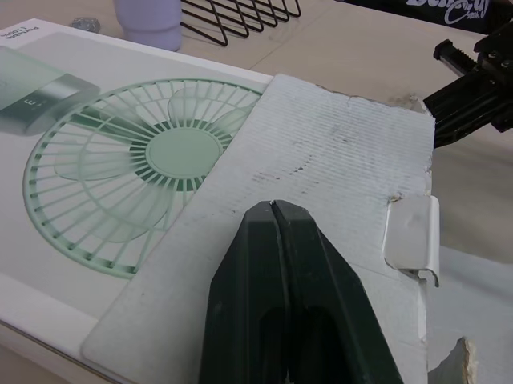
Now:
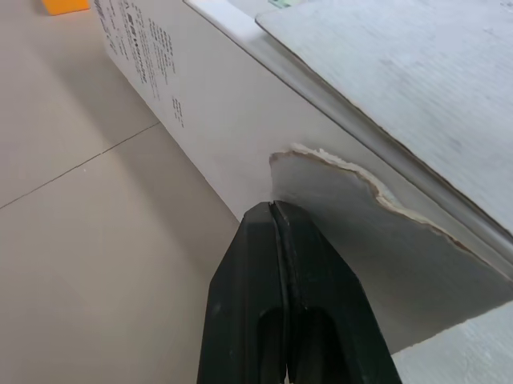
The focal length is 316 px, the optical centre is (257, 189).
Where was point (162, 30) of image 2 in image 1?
out of view
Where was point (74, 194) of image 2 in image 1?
out of view
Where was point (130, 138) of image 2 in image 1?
out of view
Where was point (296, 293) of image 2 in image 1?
on the gripper
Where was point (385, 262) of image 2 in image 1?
out of view
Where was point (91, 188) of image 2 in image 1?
out of view
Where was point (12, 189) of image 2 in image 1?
out of view
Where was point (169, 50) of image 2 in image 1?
out of view
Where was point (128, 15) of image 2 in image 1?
out of view
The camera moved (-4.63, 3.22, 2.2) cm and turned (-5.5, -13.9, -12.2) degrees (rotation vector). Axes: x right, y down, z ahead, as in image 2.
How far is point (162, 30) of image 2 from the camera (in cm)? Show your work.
In image 1: out of view, so can't triangulate
Depth by eye: about 11.8 cm
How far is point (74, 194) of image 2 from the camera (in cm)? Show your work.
In image 1: out of view, so can't triangulate
Depth by eye: about 14.9 cm
